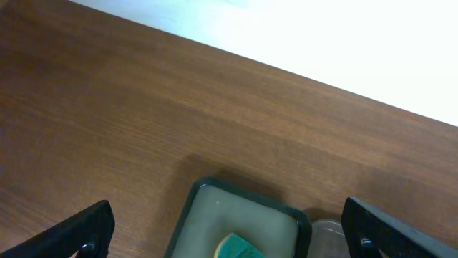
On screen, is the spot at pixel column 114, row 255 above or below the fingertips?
In the photo, the spot at pixel column 114, row 255 is below the fingertips.
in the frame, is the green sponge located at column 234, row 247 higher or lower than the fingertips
In the frame, the green sponge located at column 234, row 247 appears lower than the fingertips.
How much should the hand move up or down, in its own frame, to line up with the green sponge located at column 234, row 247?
It's 22.2 cm down in the gripper's frame.
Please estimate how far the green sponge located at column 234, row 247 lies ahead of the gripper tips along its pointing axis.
That'd be 15.0 cm.
